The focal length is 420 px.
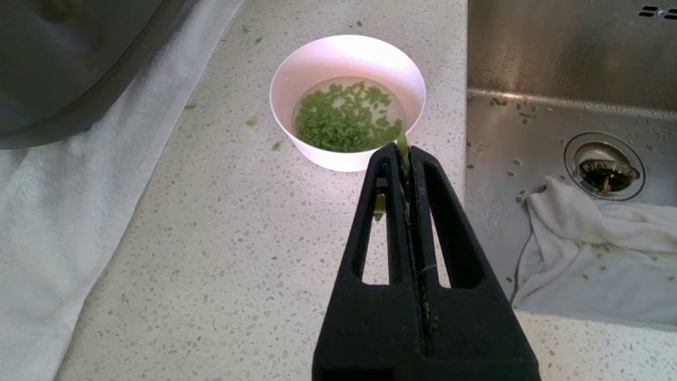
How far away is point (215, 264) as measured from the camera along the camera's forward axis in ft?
1.030

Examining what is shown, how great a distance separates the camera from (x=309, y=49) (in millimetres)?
334

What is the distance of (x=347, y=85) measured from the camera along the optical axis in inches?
14.19

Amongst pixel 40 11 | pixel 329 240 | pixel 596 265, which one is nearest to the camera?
pixel 40 11

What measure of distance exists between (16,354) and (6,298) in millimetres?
44

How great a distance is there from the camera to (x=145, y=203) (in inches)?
13.25

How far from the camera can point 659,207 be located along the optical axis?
536mm

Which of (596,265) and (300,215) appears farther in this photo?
(596,265)

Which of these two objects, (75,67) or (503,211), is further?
(503,211)

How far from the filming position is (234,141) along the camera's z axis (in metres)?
0.355

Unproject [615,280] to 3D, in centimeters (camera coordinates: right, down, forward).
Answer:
(34.6, 11.2, 49.9)

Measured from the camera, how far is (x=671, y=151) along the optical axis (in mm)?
581

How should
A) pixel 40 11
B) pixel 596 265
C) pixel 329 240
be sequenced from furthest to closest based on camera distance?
pixel 596 265 > pixel 329 240 > pixel 40 11

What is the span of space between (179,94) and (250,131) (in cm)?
8.0

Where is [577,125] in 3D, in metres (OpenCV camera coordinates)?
(0.361, -0.098, 0.602)

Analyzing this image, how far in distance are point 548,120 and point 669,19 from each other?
0.190 m

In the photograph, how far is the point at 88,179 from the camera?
35.3 centimetres

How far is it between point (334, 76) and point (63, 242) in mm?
252

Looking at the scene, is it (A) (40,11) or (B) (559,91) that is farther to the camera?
(B) (559,91)

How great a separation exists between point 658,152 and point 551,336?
0.480 metres

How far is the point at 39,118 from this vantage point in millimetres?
262

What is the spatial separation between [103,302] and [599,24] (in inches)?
24.17

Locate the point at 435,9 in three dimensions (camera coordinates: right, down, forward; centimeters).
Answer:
(9.9, -18.6, 41.4)
